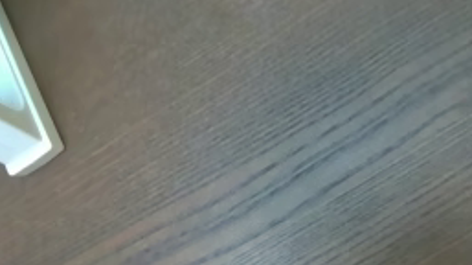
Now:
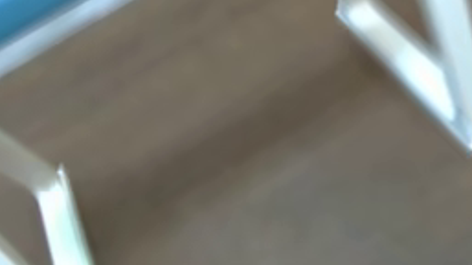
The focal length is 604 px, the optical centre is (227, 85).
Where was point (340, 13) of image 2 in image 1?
out of view
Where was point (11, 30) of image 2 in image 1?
out of view
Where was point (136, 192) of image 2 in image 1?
out of view
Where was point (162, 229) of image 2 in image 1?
out of view
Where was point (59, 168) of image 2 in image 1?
out of view
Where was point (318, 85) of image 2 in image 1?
out of view
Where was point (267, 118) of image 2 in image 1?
out of view
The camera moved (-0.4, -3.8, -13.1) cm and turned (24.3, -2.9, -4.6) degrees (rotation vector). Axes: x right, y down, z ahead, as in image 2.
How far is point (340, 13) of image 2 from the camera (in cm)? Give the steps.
Same point in image 1: out of view, so can't triangulate
Estimated depth ≈ 48.9 cm
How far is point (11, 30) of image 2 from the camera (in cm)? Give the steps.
Same point in image 1: out of view, so can't triangulate
Estimated depth ≈ 27.2 cm
